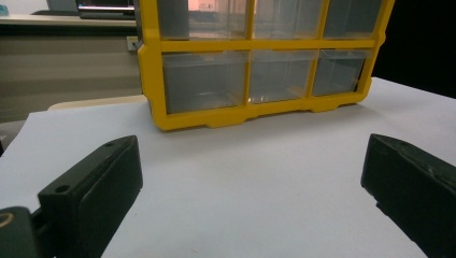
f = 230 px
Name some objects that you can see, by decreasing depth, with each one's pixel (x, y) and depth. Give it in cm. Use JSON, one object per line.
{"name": "wall power outlet", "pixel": [132, 42], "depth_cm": 139.3}
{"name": "yellow storage drawer cabinet", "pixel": [213, 63], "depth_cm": 30.3}

